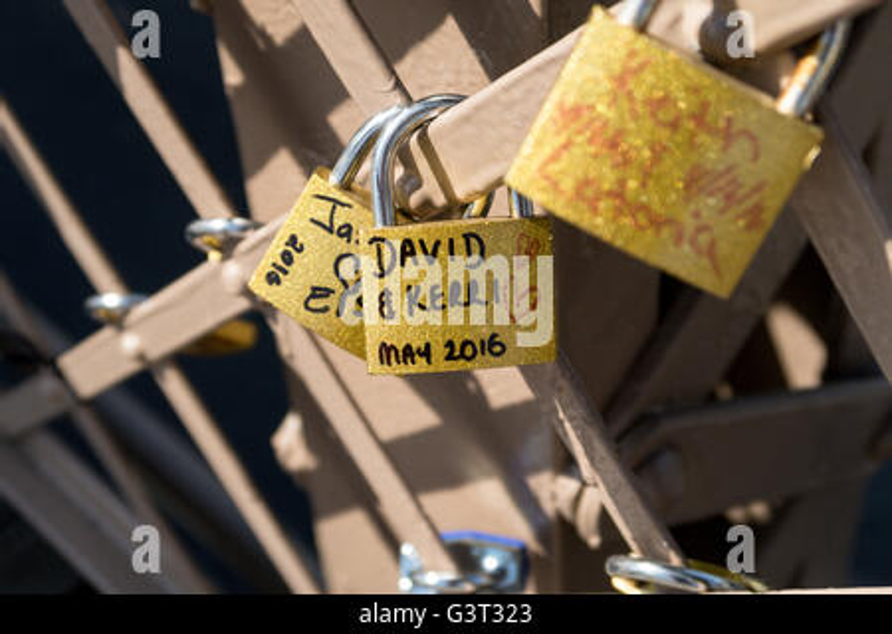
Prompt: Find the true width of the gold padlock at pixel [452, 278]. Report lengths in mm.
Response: about 44 mm

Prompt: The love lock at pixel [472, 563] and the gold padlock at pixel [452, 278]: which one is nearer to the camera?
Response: the gold padlock

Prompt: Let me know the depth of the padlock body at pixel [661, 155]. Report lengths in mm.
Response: about 288 mm

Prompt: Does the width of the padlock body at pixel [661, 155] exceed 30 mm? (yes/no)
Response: yes

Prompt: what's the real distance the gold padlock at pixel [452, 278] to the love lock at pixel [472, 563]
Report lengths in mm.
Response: about 135 mm

